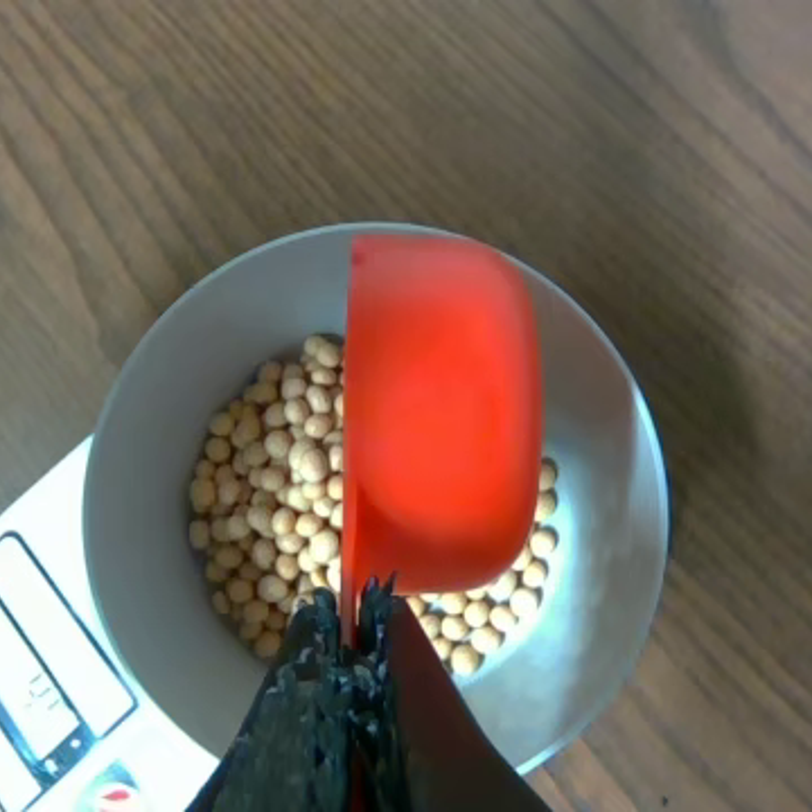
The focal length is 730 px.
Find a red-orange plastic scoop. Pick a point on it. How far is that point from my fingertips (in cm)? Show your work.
Where the fingertips would meet: pixel (329, 670), depth: about 9.5 cm
Red-orange plastic scoop: pixel (440, 348), depth: about 10.8 cm
Ahead = object depth - fingertip depth = 10.8 - 9.5 = 1.3 cm
Right of the fingertips: about 1.6 cm
Down from the fingertips: about -4.3 cm
Distance = sqrt(ahead^2 + right^2 + down^2) = sqrt(1.3^2 + 1.6^2 + (-4.3)^2) = 4.8 cm
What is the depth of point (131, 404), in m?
0.167
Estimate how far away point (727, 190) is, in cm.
23.7
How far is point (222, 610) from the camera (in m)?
0.184
